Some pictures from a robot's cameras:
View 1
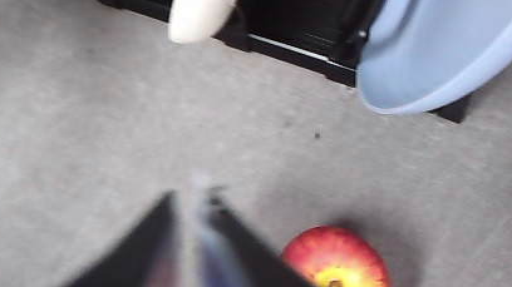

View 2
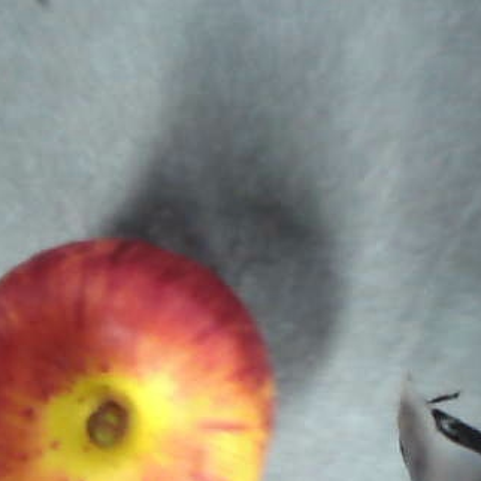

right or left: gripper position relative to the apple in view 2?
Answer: Right.
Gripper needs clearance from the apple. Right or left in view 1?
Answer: Left.
